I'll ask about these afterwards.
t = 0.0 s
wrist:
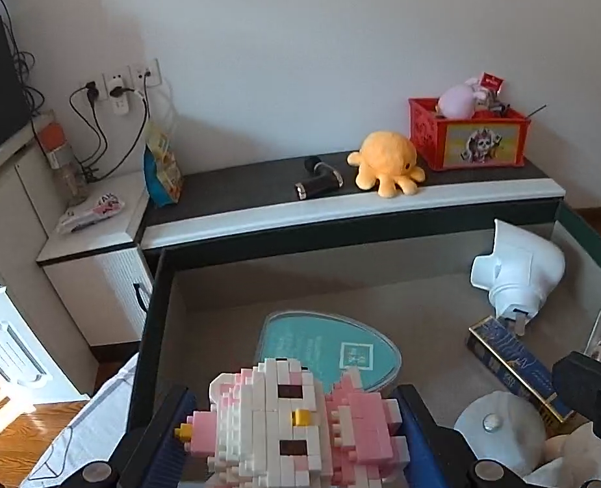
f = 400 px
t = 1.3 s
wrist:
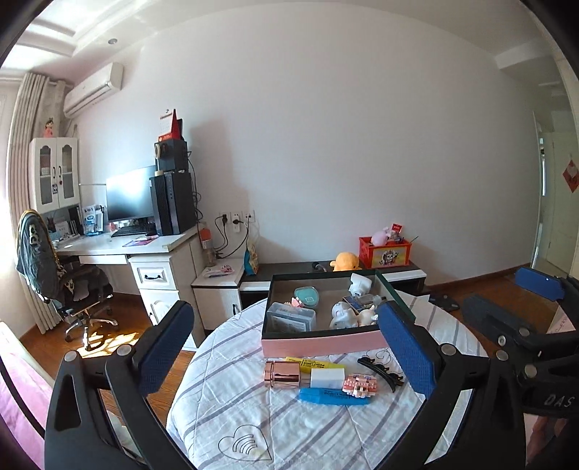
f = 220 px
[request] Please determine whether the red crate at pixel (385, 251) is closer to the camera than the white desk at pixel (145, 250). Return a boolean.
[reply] False
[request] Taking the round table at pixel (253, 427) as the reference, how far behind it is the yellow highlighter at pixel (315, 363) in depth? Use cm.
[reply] 10.5 cm.
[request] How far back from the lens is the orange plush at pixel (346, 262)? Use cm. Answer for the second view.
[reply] 127.9 cm.
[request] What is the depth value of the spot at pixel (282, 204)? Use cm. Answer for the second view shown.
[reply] 148.7 cm.
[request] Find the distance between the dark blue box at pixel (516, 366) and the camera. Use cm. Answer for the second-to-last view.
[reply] 18.1 cm.
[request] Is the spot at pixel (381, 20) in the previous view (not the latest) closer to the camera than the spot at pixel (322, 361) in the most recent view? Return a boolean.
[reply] False
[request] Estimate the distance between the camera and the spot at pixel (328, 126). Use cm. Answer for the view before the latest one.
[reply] 119.2 cm.
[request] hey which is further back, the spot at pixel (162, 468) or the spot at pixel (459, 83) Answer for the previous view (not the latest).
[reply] The spot at pixel (459, 83).
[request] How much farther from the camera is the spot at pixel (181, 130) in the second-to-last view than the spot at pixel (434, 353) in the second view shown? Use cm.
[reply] 107.3 cm.
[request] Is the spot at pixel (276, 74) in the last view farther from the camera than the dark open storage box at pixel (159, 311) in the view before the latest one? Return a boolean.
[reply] True
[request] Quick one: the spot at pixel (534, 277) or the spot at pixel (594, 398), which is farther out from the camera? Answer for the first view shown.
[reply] The spot at pixel (534, 277).
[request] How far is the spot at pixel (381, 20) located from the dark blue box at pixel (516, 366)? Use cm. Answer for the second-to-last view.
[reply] 111.7 cm.
